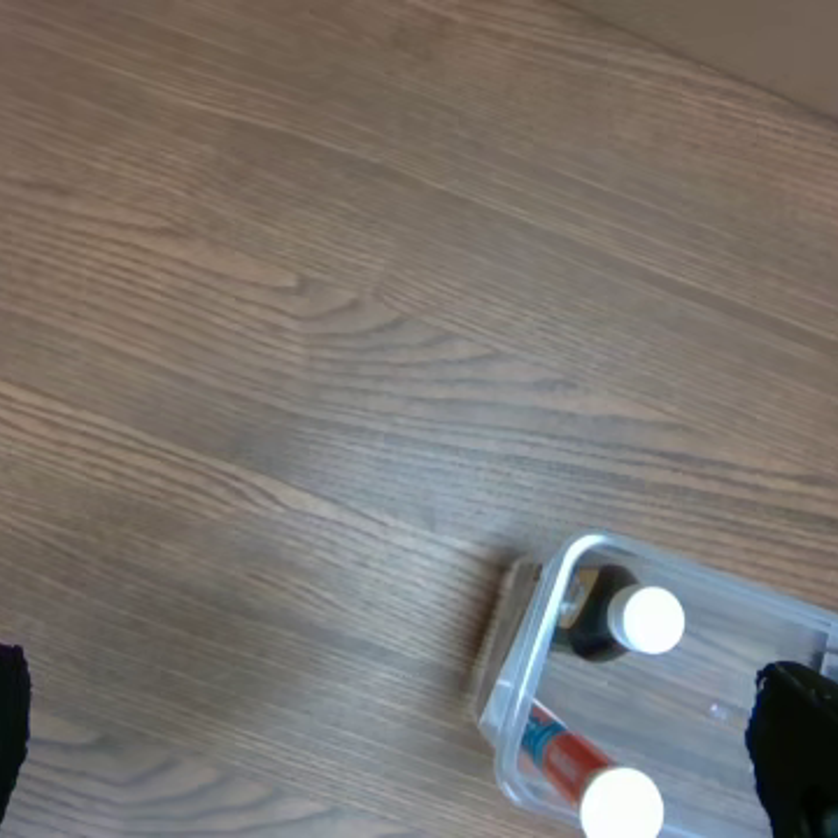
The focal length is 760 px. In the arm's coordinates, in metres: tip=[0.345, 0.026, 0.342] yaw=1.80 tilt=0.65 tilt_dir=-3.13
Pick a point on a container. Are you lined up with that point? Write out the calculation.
Container: at (655, 706)
Where the gripper would land if lowered vertically: (283, 579)
Gap right in the image ≈ 0.226 m
Gap up in the image ≈ -0.074 m
Image right, in the arm's axes = (cos(yaw), sin(yaw)) = (cos(1.80), sin(1.80)) = (-0.227, 0.974)
Image up, in the arm's axes = (-sin(yaw), cos(yaw)) = (-0.974, -0.227)
Move = gap right × image right + gap up × image up = 0.226 × (-0.227, 0.974) + (-0.074) × (-0.974, -0.227) = (0.021, 0.237) m
Target = tip + move = (0.345, 0.026) + (0.021, 0.237) = (0.366, 0.263) m
Distance to move = √(0.021² + 0.237²) = 0.238 m
Lined up (within 0.02 m)? 0.238 ≥ 0.02, so no
